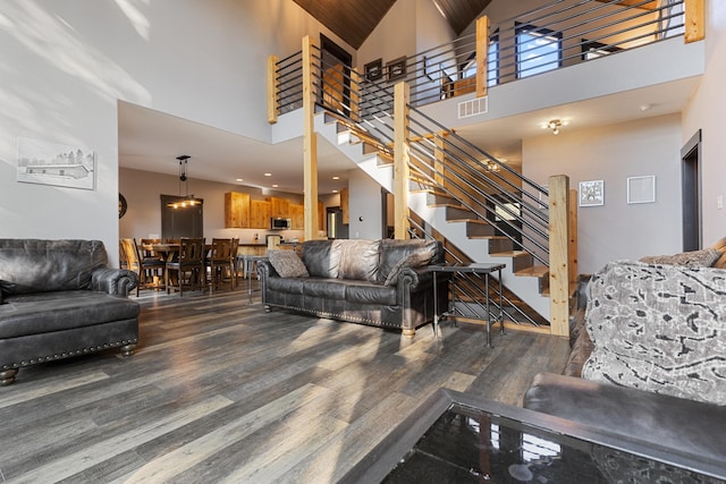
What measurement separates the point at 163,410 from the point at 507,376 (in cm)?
208

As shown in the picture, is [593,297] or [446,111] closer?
[593,297]

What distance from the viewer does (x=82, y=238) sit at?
148 inches

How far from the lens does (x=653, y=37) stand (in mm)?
6852

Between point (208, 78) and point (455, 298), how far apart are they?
4676mm

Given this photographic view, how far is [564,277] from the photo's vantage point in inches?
126

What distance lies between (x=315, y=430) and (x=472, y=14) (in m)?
10.1

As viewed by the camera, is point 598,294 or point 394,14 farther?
point 394,14

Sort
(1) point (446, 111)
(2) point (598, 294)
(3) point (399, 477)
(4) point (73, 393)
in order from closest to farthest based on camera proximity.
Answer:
(3) point (399, 477) → (2) point (598, 294) → (4) point (73, 393) → (1) point (446, 111)

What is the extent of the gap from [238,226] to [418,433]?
9.36 meters

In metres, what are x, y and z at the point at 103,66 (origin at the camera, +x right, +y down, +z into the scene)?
(-3.02, -2.05, 3.94)

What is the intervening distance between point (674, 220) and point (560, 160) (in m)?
1.69

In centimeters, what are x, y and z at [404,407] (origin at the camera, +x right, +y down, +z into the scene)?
(22, 89, 183)

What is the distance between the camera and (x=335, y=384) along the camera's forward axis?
2.13 m

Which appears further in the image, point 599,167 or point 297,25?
point 297,25

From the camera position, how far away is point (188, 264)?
580 centimetres

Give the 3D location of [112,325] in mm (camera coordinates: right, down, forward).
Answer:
(-1918, 644, 2598)

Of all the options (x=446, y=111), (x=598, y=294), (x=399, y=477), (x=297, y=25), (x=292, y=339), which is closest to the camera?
(x=399, y=477)

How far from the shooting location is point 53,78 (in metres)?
3.58

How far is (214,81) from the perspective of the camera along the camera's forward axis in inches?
200

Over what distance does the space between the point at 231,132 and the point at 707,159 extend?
589 cm

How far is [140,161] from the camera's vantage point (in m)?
7.02

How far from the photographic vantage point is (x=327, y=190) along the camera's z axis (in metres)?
10.9
